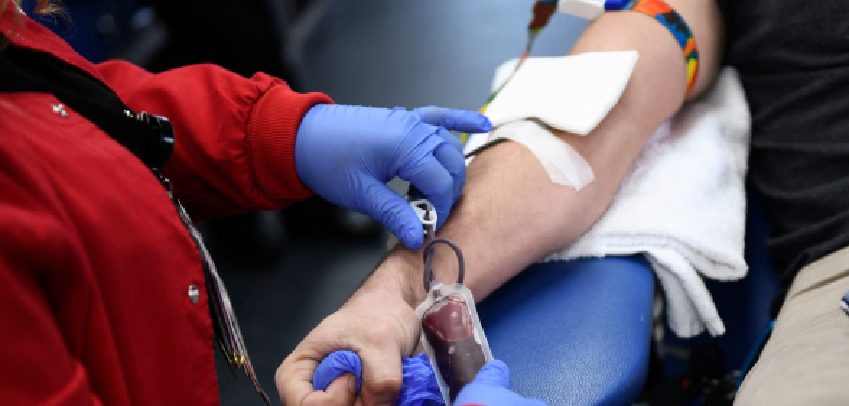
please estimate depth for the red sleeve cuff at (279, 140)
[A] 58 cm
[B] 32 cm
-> [A] 58 cm
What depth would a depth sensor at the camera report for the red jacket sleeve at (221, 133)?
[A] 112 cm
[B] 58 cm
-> [B] 58 cm
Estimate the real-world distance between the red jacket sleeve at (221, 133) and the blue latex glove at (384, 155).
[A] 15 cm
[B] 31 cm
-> [A] 15 cm
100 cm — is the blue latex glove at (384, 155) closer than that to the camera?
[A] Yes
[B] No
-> [A] Yes
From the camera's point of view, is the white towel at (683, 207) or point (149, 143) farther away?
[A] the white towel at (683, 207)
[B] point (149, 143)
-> [A] the white towel at (683, 207)
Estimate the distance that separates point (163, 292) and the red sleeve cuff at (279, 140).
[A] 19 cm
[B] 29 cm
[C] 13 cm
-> [A] 19 cm
